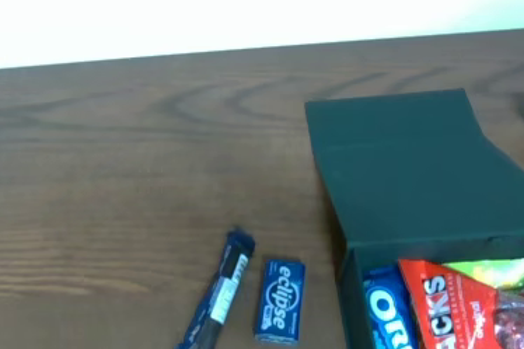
1. The blue Eclipse gum box at column 285, row 271 — how wide is it in reality? Answer in a sentence.
The span of the blue Eclipse gum box at column 285, row 271 from edge to edge is 0.037 m.
